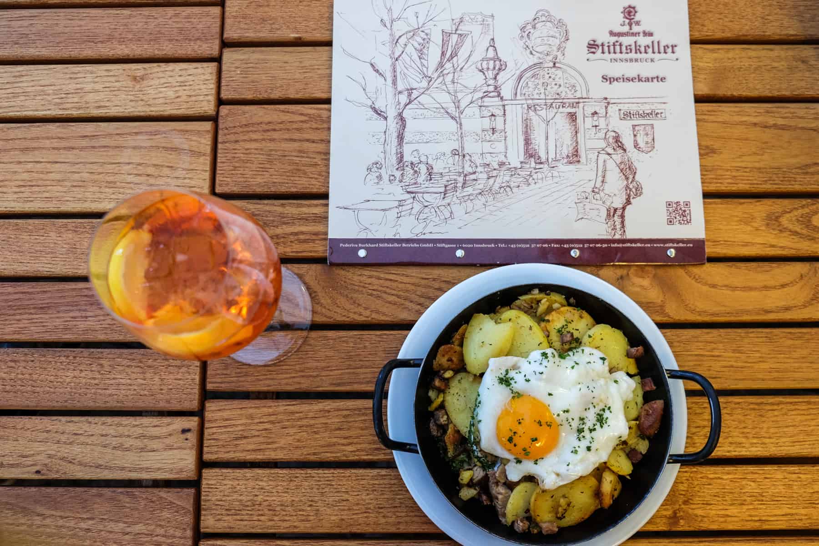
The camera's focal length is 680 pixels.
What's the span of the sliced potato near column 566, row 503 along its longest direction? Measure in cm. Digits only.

5.4

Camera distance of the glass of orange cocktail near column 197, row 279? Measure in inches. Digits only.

18.3

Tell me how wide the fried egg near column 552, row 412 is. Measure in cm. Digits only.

12.0

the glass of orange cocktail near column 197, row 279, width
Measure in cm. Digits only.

11.4

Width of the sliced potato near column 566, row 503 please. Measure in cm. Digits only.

3.2

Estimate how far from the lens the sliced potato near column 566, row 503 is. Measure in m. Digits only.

0.529

